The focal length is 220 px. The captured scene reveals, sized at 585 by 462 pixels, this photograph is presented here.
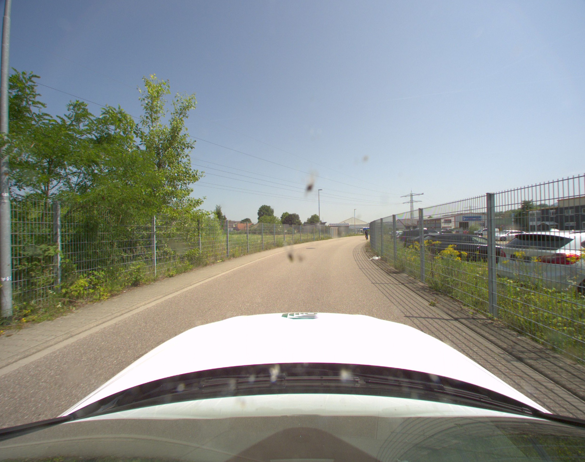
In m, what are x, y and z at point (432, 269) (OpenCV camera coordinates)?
(4.10, 1.20, 6.61)

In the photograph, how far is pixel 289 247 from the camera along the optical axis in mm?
19352

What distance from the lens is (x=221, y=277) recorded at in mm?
7114

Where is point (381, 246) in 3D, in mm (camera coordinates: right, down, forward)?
(4333, 869, 11179)

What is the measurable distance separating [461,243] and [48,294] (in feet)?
26.8

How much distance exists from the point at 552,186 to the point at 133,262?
371 inches

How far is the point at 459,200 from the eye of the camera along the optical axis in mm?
4413

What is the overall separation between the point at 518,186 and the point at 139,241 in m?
8.99

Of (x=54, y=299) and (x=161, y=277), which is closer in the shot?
(x=54, y=299)

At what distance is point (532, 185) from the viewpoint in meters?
2.90

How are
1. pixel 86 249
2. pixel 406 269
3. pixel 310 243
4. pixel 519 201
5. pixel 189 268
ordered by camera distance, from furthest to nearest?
1. pixel 310 243
2. pixel 189 268
3. pixel 406 269
4. pixel 86 249
5. pixel 519 201

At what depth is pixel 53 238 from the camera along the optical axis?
4.36 metres

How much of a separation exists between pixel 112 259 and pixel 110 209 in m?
1.49

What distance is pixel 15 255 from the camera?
3974 millimetres

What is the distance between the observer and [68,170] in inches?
182

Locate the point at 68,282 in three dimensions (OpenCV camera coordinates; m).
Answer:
(-4.63, 1.05, 4.45)

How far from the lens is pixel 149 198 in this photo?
6557 mm

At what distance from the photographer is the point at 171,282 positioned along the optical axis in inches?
253

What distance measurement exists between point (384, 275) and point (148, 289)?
6.97 meters

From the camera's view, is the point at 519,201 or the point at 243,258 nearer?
the point at 519,201

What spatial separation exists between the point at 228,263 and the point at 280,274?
3.56 meters

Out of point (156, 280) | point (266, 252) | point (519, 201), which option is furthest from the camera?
point (266, 252)

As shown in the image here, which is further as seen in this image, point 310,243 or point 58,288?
point 310,243
